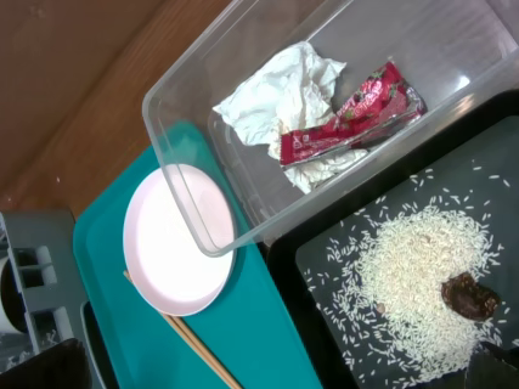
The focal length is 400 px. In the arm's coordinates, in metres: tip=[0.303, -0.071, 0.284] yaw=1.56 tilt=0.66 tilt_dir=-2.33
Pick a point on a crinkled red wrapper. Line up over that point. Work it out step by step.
Crinkled red wrapper: pixel (385, 102)
Spot straight below the gripper: (440, 259)
Offset right in the picture ≈ -0.043 m
Offset up in the picture ≈ 0.138 m
Picture right, in the arm's axes = (cos(yaw), sin(yaw)) = (cos(1.56), sin(1.56)) = (0.011, 1.000)
Picture up, in the arm's axes = (-sin(yaw), cos(yaw)) = (-1.000, 0.011)
Move = offset right * picture right + offset up * picture up = -0.043 * (0.011, 1.000) + 0.138 * (-1.000, 0.011) = (-0.138, -0.041) m
New position = tip + move = (0.303, -0.071) + (-0.138, -0.041) = (0.165, -0.112) m
Distance to move = sqrt((-0.138)^2 + (-0.041)^2) = 0.144 m
Lined up already (within 0.02 m)? 0.144 >= 0.02, so no
